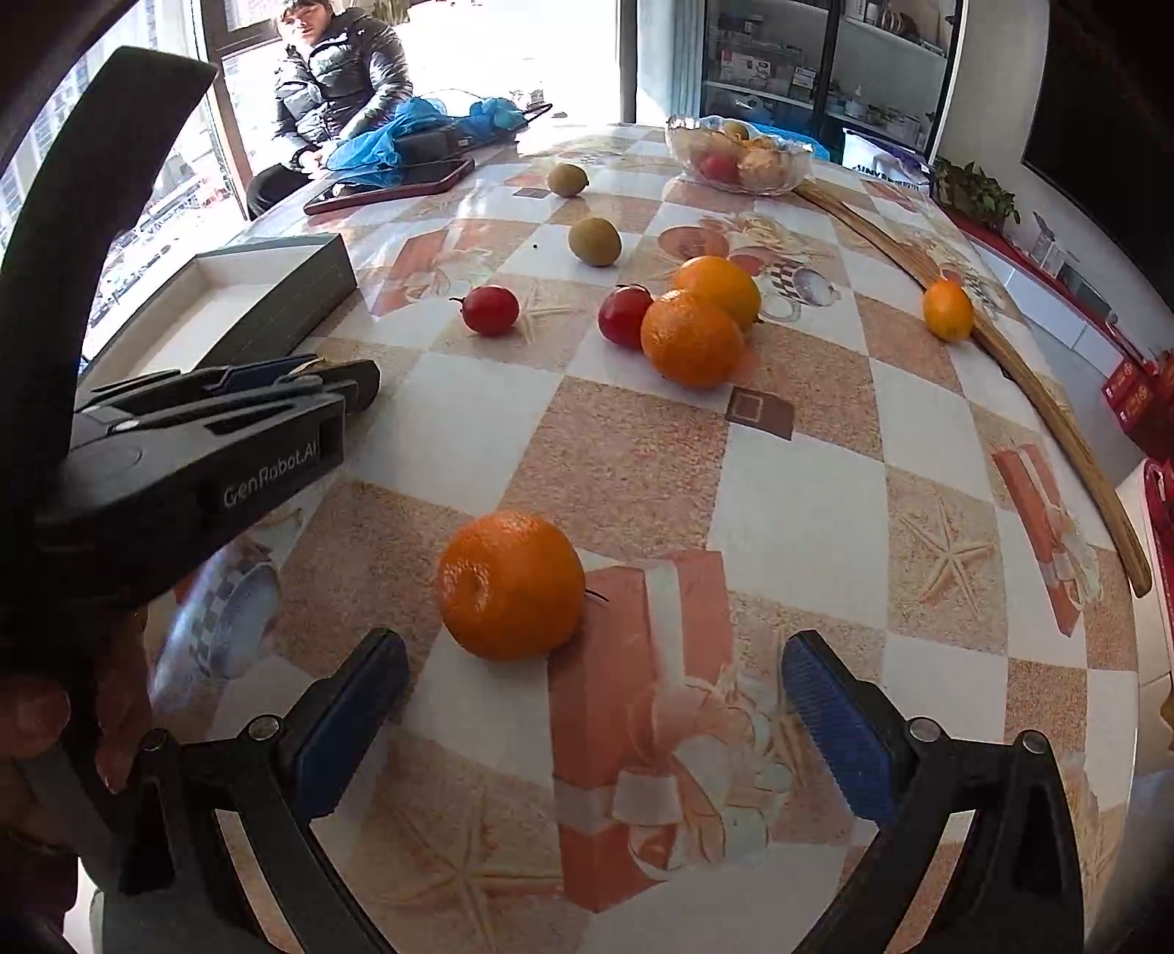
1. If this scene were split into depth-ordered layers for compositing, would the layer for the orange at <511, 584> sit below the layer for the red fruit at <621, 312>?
no
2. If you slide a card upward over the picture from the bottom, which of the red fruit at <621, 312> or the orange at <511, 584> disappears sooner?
the orange
